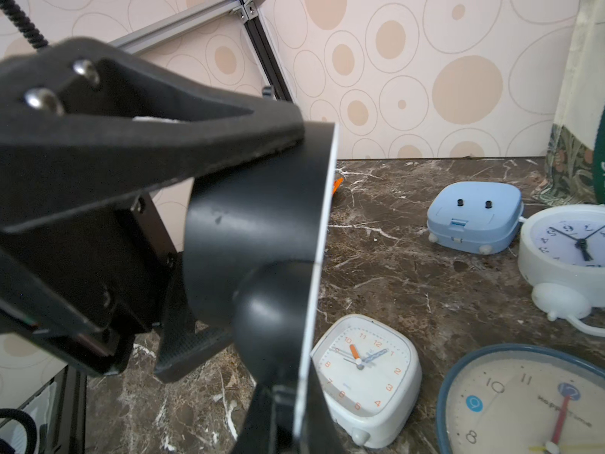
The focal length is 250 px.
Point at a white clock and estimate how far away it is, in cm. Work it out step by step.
Pixel: (585, 254)
Opposite edges: (585, 204), (585, 332)
Span in pixels = 332 - 204 = 128 px
True span ≈ 11.6 cm
Depth = focal length * true span / span in pixels = 250 * 11.6 / 128 = 22.7 cm
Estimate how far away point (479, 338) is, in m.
0.24
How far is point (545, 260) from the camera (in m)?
0.23
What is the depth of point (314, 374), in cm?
8.1
